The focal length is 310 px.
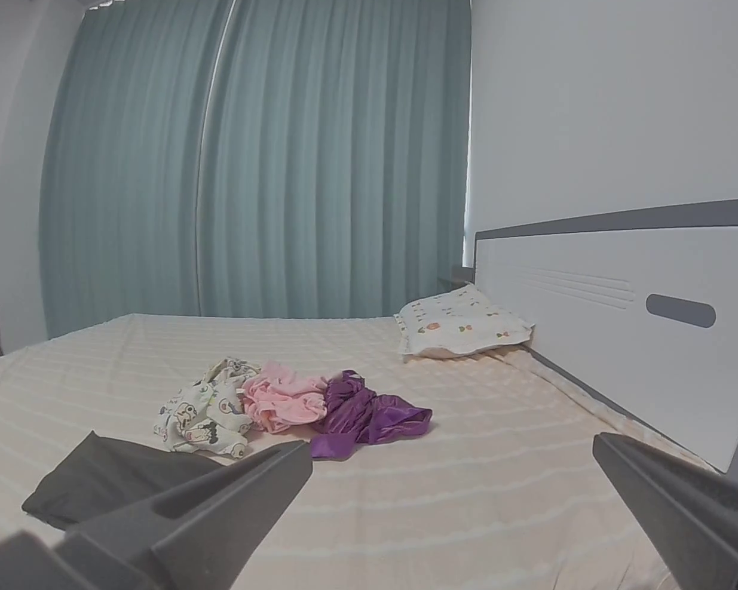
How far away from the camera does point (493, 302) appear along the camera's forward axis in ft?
4.17

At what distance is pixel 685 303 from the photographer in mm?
341

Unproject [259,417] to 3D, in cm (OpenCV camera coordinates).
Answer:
(-21.4, 22.8, 57.2)

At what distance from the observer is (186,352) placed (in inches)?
41.42

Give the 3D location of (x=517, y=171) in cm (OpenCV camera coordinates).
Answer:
(56.8, -49.3, 106.8)

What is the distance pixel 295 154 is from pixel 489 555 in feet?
6.56

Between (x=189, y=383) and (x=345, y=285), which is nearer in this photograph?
(x=189, y=383)

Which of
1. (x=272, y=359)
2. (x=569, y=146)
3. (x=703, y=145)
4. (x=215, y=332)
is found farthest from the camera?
(x=215, y=332)

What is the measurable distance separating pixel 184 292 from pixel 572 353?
2.14m

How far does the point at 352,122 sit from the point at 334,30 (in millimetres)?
697

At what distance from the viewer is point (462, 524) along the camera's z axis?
340mm

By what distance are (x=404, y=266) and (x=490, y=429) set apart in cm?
143.8

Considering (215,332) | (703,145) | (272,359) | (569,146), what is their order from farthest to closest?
(215,332)
(272,359)
(569,146)
(703,145)

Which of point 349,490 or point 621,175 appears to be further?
point 621,175

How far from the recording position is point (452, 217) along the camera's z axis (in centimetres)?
186.1

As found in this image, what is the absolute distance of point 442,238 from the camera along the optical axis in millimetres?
1893

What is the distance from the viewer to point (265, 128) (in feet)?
5.85

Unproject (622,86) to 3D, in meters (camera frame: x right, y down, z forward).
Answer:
(0.551, -0.490, 0.462)

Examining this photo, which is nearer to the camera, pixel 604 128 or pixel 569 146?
pixel 604 128

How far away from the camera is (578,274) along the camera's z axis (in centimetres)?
67.3

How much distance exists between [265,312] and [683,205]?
2019 millimetres

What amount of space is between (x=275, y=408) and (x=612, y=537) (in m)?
0.58

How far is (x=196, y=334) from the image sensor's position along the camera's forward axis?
130.1 centimetres
